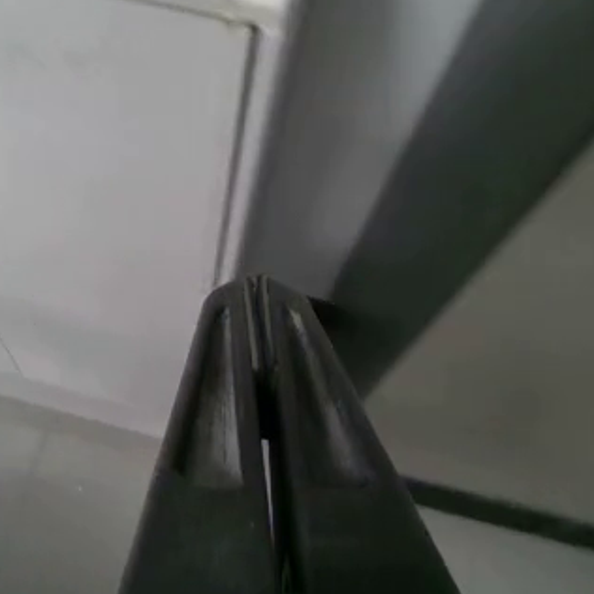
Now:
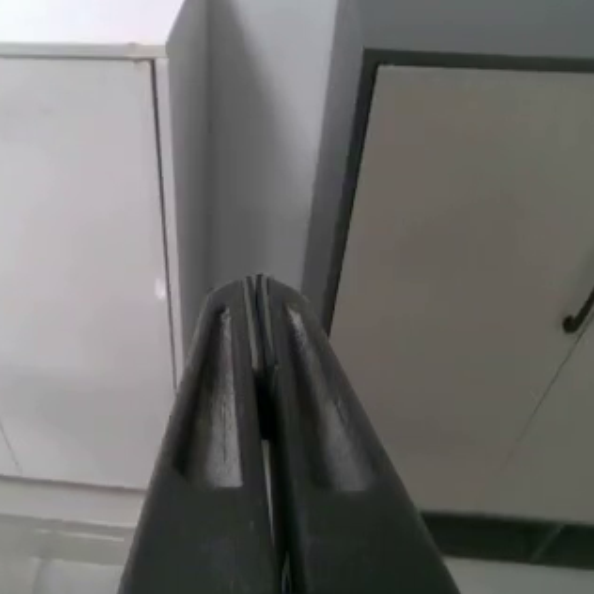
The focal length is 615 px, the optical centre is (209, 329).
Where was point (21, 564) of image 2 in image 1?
[16, 449]
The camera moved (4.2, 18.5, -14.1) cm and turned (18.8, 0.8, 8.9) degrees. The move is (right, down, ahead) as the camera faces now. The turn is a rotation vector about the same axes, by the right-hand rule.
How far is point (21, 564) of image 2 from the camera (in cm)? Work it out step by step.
In image 1: (16, 449)
Lens distortion: small
With the camera's turn undone = (16, 449) rotated by (-18.8, -0.8, -8.9) degrees = (20, 718)
Disparity in y = 718 - 564 = 154 px
Pixels from centre = 718 - 329 = 389 px
Depth = (focal length × move down - pixels from centre × move ahead) / disparity = (615 × 18.5 - 389 × (-14.1)) / 154 = (11377.5 - (-5484.9)) / 154 = 16862.4 / 154 = 109.5 cm
